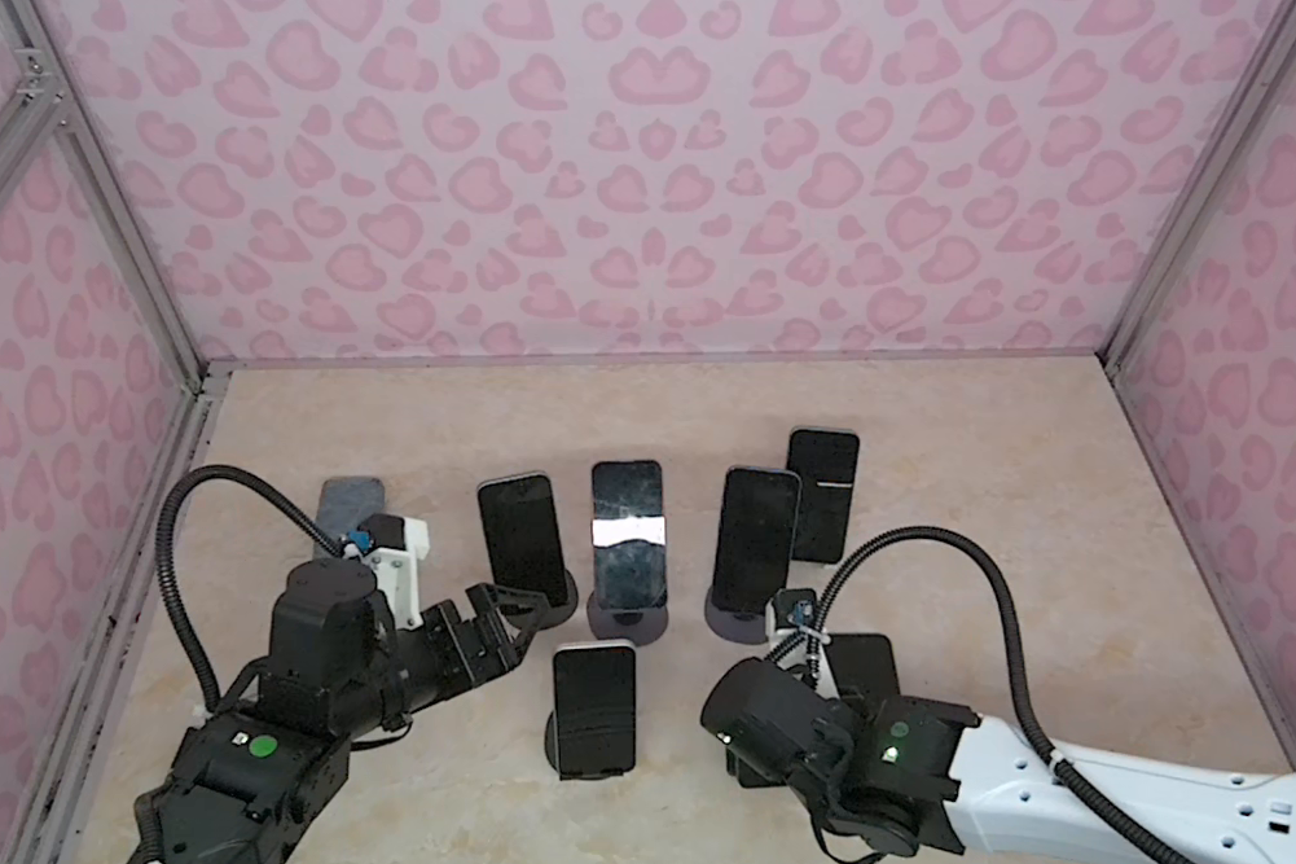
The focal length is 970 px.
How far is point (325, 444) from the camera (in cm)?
114.9
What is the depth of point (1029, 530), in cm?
108.7
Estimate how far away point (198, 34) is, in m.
0.934
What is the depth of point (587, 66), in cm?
97.1
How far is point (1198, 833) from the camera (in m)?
0.468
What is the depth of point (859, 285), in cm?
119.3
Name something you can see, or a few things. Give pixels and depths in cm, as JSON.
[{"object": "blue-edged black phone", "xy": [755, 553], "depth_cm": 91.6}, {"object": "purple-edged phone with glare", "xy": [629, 526], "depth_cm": 94.2}, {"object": "black front phone stand", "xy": [567, 773], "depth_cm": 86.0}, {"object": "phone on left rear stand", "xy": [522, 520], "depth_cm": 91.3}]
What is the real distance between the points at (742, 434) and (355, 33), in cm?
60.9
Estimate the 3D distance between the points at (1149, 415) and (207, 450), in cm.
116.2
